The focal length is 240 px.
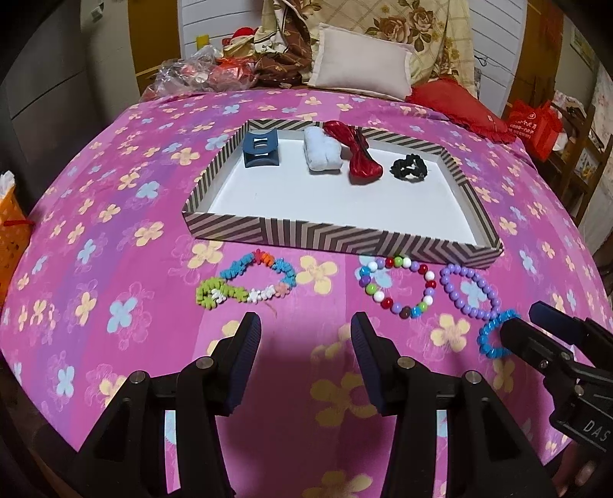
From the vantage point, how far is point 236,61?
2.147 feet

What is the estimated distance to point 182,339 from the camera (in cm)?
16.3

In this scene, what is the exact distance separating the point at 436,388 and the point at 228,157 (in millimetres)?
314

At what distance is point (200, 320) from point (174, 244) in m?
0.094

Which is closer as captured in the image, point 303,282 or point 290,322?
point 290,322

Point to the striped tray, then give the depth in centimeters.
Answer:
(337, 238), 19.8 centimeters

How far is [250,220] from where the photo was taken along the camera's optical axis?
0.190 metres

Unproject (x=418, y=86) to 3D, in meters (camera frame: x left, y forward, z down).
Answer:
(-0.488, 0.745, -0.752)

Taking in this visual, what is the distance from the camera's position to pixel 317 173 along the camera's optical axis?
29.3 centimetres

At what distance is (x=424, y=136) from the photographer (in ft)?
1.386

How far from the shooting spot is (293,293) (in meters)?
0.193

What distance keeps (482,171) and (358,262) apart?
39.7 centimetres

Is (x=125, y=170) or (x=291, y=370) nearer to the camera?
(x=291, y=370)

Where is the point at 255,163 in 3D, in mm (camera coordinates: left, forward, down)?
(69, 295, -126)

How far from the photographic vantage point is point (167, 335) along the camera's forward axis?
6.44 inches

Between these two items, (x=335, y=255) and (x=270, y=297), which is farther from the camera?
(x=335, y=255)

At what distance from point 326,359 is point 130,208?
30.7cm

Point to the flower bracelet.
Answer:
(245, 281)

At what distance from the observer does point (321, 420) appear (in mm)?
134
